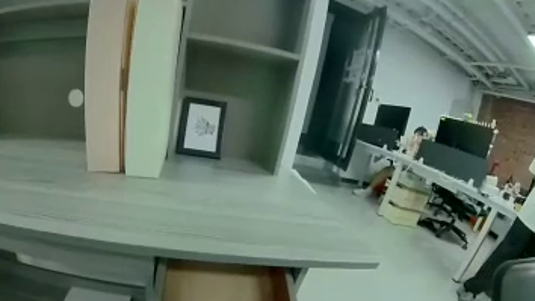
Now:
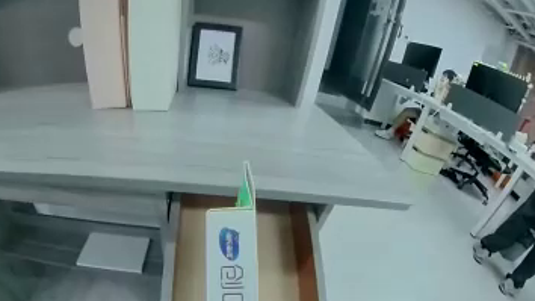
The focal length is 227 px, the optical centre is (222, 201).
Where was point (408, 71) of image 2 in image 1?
[380, 131]
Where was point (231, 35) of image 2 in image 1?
[217, 109]
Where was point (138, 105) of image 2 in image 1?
[130, 171]
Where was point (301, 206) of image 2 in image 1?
[279, 270]
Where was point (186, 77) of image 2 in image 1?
[175, 146]
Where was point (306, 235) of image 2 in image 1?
[284, 295]
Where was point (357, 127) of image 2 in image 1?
[335, 186]
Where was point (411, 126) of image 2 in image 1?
[387, 182]
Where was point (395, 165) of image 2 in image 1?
[372, 221]
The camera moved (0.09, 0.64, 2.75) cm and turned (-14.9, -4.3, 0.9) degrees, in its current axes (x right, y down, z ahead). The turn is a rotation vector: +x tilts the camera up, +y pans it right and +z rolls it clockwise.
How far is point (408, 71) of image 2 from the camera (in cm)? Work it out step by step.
Match in image 1: (380, 131)
Lens distortion: too large to triangulate
Depth by eye ≈ 208.2 cm
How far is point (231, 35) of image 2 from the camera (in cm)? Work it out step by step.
Match in image 1: (217, 109)
Lens distortion: too large to triangulate
Depth by eye ≈ 46.8 cm
